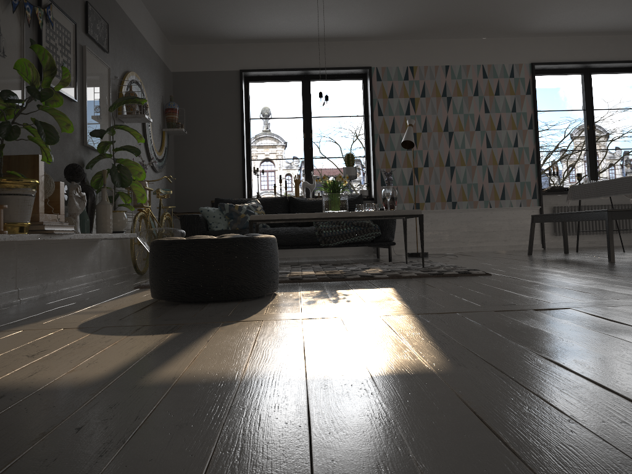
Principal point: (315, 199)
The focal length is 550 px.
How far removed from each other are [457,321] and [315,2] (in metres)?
5.11

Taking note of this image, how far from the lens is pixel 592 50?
25.5 ft

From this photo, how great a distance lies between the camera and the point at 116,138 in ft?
16.8

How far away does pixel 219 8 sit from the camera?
6402mm

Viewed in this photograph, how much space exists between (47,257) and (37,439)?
2941mm

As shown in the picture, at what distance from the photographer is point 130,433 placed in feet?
3.23

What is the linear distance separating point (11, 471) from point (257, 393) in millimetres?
495

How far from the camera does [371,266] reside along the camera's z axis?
5.01 metres

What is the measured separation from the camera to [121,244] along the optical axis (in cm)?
514

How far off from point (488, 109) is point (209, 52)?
398 centimetres

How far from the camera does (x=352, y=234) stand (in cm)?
574

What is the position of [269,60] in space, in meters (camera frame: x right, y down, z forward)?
(-0.65, -1.94, 7.60)

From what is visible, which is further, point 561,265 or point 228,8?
point 228,8

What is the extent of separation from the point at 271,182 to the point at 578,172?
22.0 metres

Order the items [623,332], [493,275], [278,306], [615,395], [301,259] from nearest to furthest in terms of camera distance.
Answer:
[615,395]
[623,332]
[278,306]
[493,275]
[301,259]

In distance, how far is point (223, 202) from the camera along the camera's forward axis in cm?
637

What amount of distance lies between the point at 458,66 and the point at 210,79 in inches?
137

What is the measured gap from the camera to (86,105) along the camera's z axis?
431 cm

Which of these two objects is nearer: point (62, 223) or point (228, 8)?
point (62, 223)

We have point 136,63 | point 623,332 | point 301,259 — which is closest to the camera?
point 623,332

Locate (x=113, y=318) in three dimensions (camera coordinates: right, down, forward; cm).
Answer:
(-90, 53, 242)

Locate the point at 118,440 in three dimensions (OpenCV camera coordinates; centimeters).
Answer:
(-34, 42, 95)

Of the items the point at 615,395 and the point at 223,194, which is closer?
the point at 615,395
